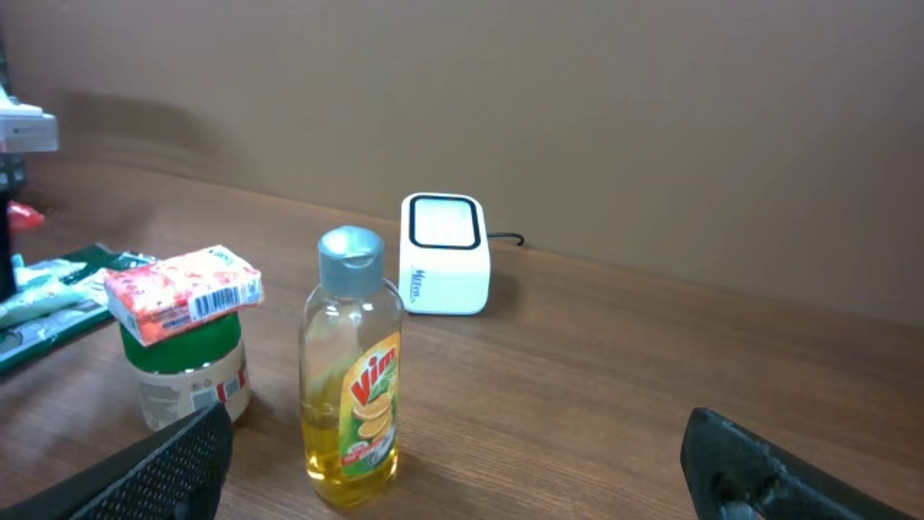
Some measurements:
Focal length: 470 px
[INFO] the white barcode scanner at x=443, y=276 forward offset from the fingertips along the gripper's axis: 334 millimeters
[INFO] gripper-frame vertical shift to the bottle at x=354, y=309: 46 millimeters down
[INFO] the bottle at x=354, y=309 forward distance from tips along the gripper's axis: 124 millimeters
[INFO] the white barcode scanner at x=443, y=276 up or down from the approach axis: down
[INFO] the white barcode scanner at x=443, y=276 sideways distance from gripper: 15 millimeters to the left
